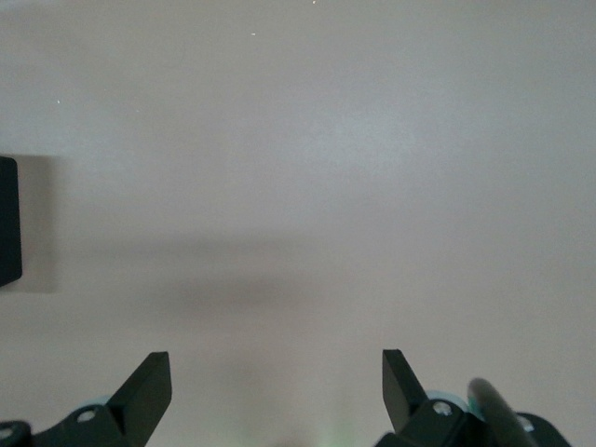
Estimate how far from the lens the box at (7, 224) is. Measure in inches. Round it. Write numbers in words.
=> Twenty-five inches
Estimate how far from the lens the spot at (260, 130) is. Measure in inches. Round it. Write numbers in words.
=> Twenty-five inches
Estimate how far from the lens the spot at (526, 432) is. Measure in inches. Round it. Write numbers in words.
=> Four inches
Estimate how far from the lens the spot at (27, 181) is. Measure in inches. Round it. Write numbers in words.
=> Twenty-six inches
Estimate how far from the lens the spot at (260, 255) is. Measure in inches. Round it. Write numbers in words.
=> Twenty-six inches
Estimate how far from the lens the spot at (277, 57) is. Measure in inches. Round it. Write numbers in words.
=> Twenty-four inches
